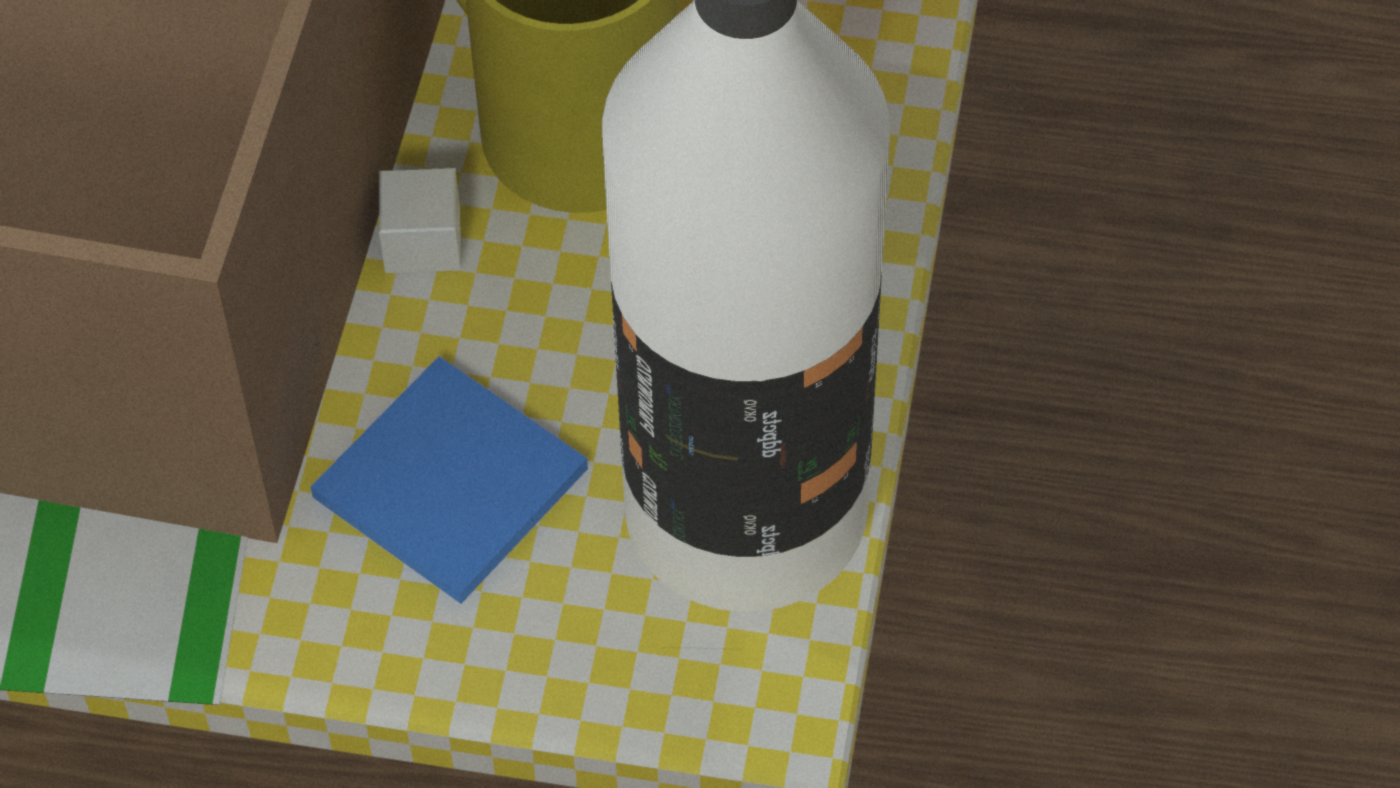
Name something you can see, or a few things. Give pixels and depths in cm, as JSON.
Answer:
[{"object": "cube", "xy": [419, 220], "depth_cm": 131.2}]

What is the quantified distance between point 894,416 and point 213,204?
274 mm

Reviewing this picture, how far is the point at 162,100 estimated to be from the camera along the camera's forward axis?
137.4 cm

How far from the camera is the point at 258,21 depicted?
4.572 feet

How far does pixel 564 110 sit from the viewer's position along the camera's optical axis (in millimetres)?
1292

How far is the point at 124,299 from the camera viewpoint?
3.770 ft

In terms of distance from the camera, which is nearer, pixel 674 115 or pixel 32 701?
pixel 674 115

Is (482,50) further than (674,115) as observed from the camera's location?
Yes

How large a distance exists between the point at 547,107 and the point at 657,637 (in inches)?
7.84

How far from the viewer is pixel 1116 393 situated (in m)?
2.113

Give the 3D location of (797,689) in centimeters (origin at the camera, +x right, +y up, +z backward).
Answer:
(3.4, -10.4, -124.0)

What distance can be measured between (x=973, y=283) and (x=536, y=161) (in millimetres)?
862

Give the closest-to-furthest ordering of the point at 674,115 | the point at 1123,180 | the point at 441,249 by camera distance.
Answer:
the point at 674,115 < the point at 441,249 < the point at 1123,180

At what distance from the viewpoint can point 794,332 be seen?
1.105 metres

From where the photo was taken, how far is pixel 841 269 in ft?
3.577

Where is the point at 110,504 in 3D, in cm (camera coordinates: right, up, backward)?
(-21.2, -4.0, -127.4)

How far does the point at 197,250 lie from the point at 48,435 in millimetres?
125

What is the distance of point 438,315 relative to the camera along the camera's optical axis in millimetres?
1324
